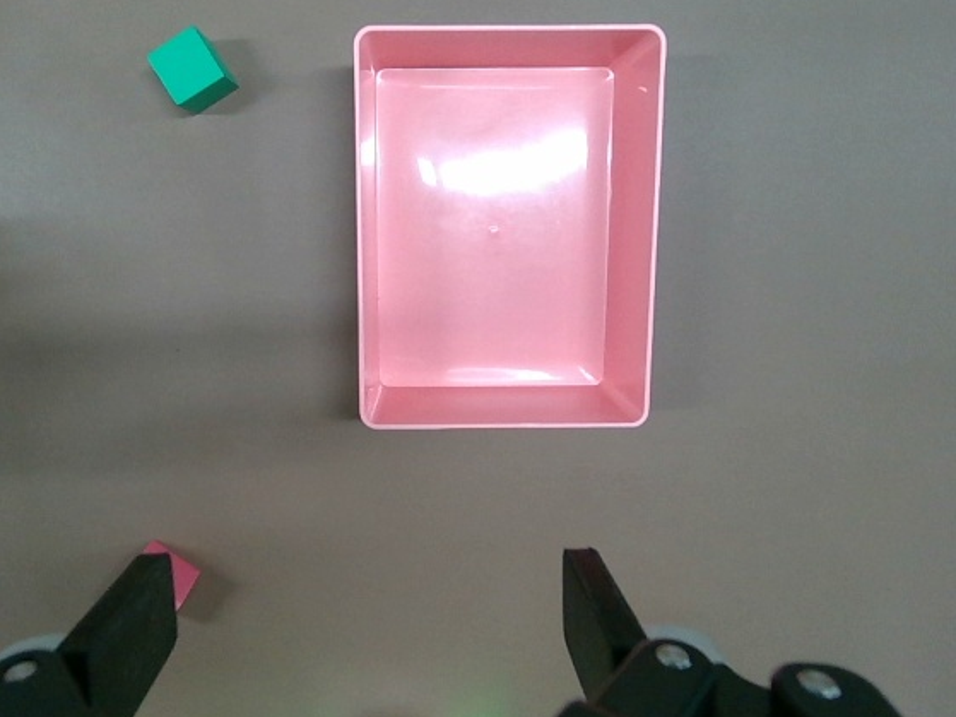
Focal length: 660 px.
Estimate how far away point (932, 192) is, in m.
0.62
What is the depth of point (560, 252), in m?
0.63
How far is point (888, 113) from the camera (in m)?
0.60
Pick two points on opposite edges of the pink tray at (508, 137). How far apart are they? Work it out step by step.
True size ≈ 32.5 cm
Opposite edges: (510, 28), (510, 425)
Size in pixels = 425 - 28 = 397 px
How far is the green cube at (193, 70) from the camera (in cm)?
57.3
